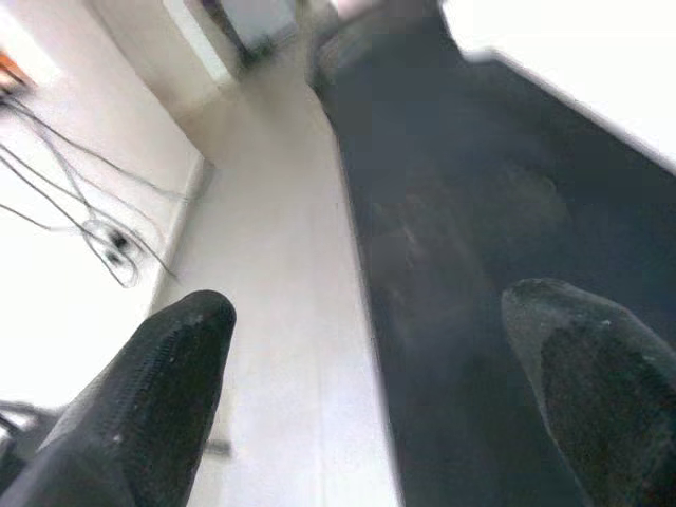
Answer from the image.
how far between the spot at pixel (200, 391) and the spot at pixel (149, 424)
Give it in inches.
0.6 in
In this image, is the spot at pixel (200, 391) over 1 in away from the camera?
yep
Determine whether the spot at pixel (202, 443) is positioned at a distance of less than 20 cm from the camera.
yep
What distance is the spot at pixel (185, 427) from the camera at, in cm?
It's roughly 7.2 cm from the lens.
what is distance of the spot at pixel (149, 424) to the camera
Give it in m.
Depth: 0.063 m.
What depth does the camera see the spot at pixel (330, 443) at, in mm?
Its depth is about 903 mm.
